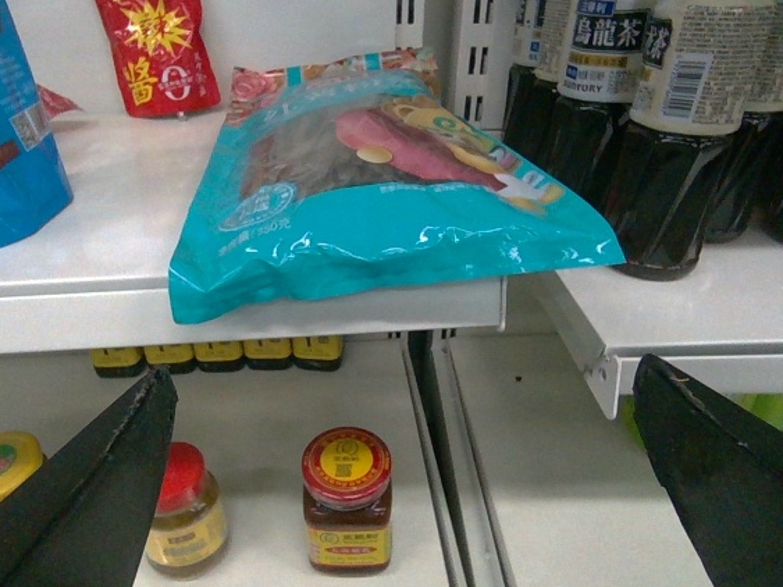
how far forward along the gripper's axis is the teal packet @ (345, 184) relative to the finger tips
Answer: Looks like 18.9 cm.
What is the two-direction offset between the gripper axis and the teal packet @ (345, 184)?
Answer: The alignment correction needed for the teal packet @ (345, 184) in the end effector's frame is 0.9 cm left and 3.8 cm down.
